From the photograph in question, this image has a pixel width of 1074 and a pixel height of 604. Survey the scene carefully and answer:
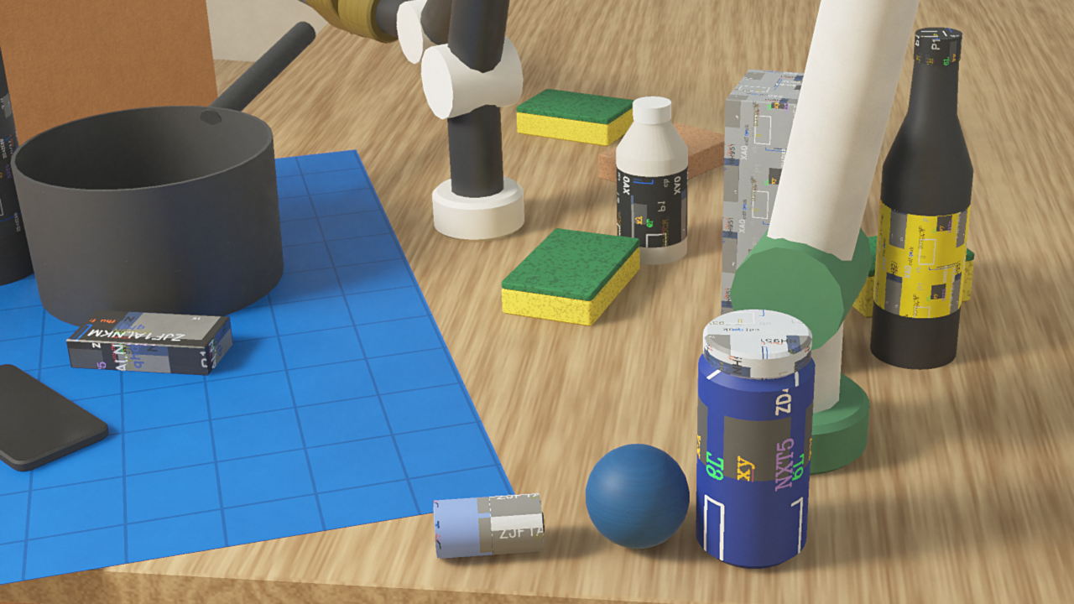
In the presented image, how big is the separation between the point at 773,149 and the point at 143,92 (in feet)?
4.834

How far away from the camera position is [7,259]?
124.4 centimetres

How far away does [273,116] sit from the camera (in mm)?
1629

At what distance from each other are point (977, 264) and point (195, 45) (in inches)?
62.14

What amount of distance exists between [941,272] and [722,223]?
0.308 m

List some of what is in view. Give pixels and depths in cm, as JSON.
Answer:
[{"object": "box", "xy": [150, 342], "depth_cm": 109.3}, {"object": "ball", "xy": [637, 496], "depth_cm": 84.9}]

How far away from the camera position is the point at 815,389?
94.1 cm

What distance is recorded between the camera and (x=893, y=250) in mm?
1043

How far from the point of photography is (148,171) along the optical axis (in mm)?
1308

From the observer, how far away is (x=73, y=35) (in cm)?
202.7

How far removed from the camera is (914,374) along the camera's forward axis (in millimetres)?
1063

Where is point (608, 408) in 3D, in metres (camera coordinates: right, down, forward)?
(0.048, 0.072, 1.033)

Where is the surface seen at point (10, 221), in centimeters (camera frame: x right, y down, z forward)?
(-42.3, -6.5, 123.6)

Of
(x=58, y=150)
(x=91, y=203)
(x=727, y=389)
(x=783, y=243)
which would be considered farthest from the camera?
(x=58, y=150)

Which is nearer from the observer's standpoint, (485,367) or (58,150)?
(485,367)

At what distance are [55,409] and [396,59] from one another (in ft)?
2.834

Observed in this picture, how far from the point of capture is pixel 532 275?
1.168 meters

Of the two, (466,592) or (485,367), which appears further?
(485,367)
